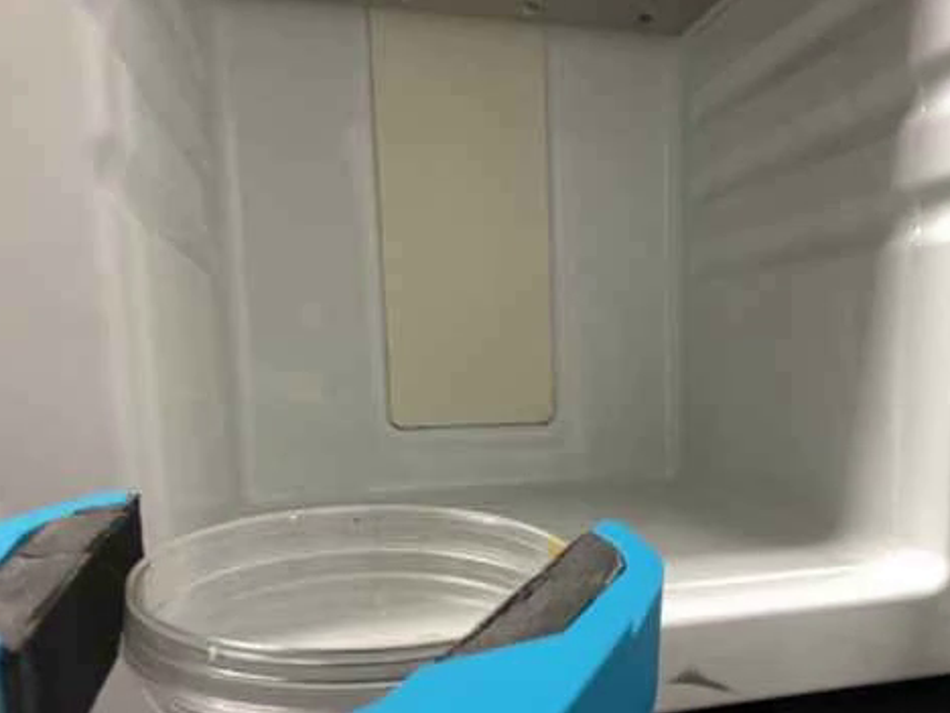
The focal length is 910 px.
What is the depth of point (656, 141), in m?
0.54
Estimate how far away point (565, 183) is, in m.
0.53
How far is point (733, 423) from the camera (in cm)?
50.3
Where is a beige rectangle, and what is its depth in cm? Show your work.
Pixel: (457, 82)
Edges: (381, 218), (549, 213)
Size in the image = sqrt((549 - 381)^2 + (218 - 213)^2) = 168 px
Physical size ≈ 9.5 cm
Distance from the camera = focal length * physical size / size in the image = 910 * 9.5 / 168 = 51.5 cm
